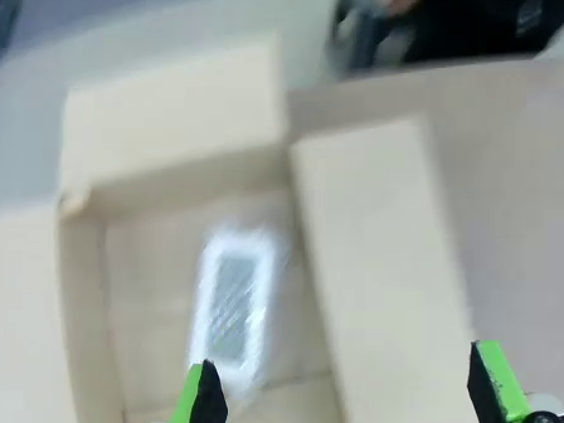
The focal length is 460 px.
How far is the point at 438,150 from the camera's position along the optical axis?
52.0 cm

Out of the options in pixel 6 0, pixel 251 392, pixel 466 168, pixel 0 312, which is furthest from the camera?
pixel 6 0

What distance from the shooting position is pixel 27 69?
1.735 m

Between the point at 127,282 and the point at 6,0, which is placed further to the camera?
the point at 6,0

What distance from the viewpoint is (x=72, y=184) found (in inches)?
17.40

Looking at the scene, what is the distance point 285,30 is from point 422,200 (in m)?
1.412

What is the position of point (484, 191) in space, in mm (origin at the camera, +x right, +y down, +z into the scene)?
(237, -25, 501)

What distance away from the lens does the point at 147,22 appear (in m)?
1.730

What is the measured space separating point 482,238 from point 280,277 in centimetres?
23.7

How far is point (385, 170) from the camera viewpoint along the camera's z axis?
40.8cm

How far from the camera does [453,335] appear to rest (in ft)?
1.195

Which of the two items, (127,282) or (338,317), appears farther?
(127,282)

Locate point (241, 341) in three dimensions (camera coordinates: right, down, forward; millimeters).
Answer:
(-41, 127, 434)

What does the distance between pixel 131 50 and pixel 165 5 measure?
250mm

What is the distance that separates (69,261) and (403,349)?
0.345 metres

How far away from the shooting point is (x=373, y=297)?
381mm

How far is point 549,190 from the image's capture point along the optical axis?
1.616ft
